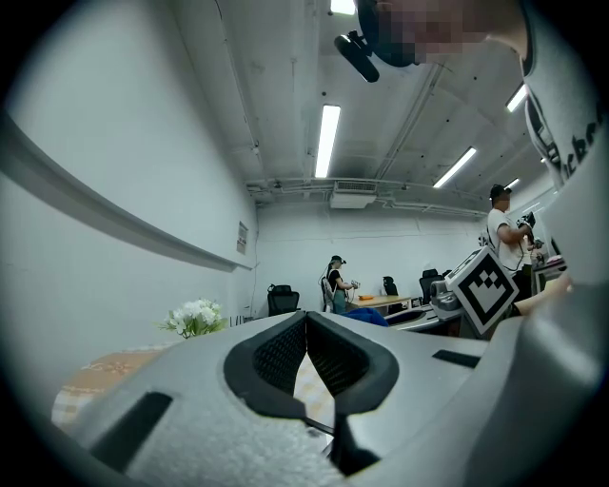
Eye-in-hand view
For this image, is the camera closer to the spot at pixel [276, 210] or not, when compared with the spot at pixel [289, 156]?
Nope
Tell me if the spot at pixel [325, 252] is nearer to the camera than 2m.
Nope
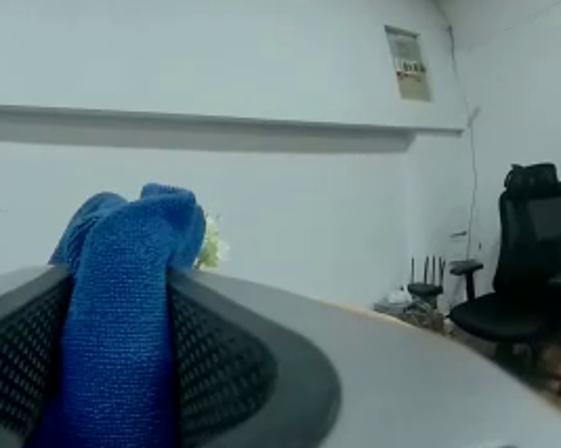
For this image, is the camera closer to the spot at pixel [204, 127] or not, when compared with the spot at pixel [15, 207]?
Nope
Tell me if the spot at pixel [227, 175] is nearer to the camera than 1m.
Nope
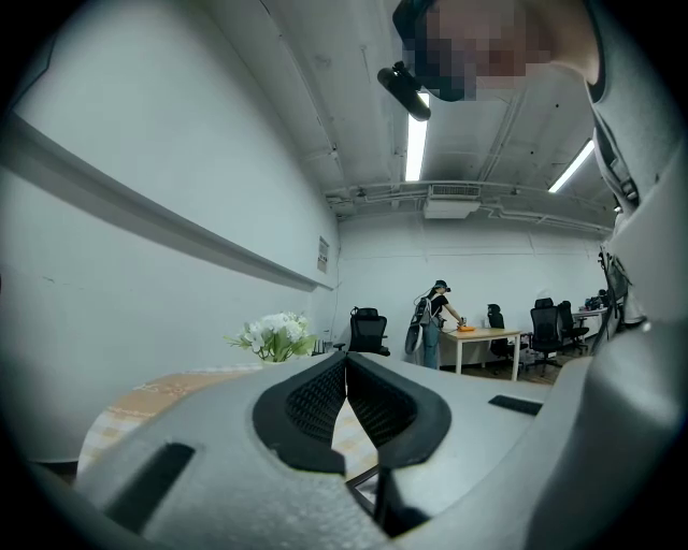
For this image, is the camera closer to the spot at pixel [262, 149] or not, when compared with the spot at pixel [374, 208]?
Yep
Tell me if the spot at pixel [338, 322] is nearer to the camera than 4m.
Yep
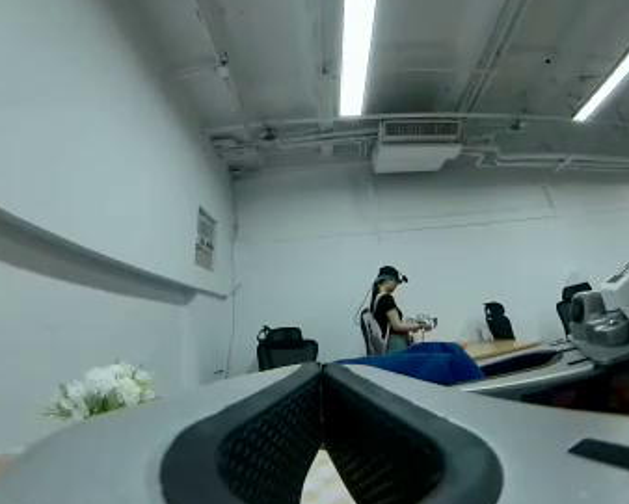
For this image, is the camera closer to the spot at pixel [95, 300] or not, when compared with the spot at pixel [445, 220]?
Yep
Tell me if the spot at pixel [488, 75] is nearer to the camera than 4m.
Yep
